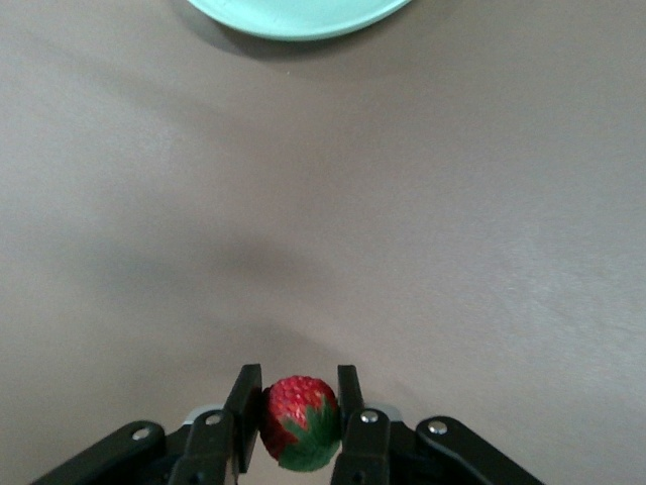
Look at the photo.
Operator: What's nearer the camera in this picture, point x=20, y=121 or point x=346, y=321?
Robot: point x=346, y=321
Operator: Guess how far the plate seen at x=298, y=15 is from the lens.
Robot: 8.9 inches
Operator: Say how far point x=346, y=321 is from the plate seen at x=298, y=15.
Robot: 7.0 inches
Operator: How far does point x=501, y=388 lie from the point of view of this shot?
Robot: 8.0 inches
